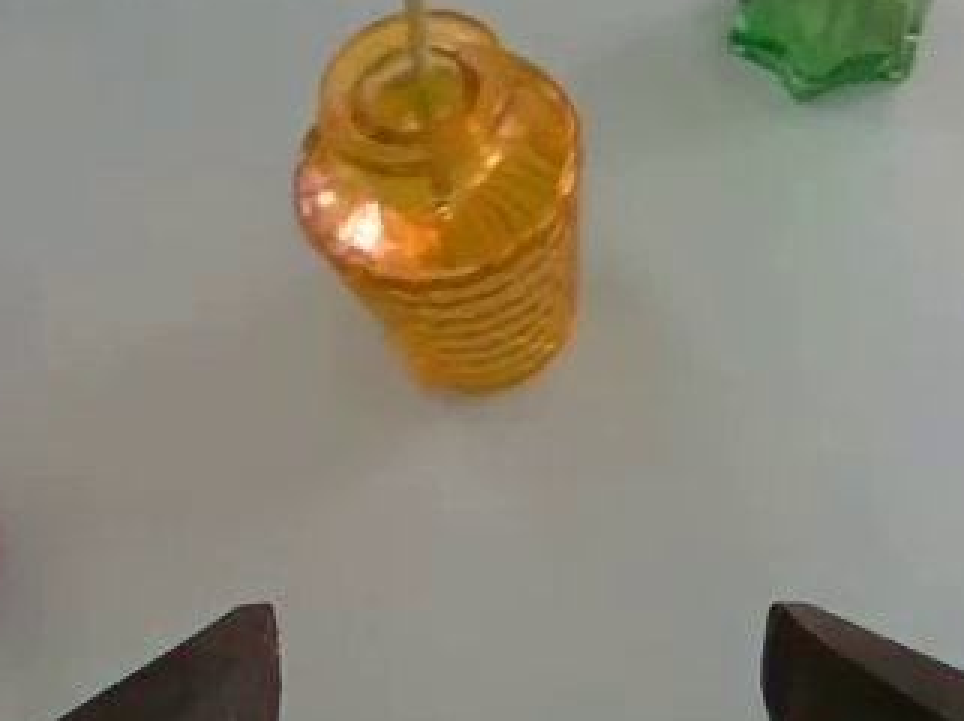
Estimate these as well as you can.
Is the gripper positioned left of the yellow vase? True or false? false
Does a forward move of 0.2 m take the gripper's fingertips past the yellow vase? True or false? true
Which way in the image should the gripper move, vertically, to back off from the yellow vase? Reply with up or down. down
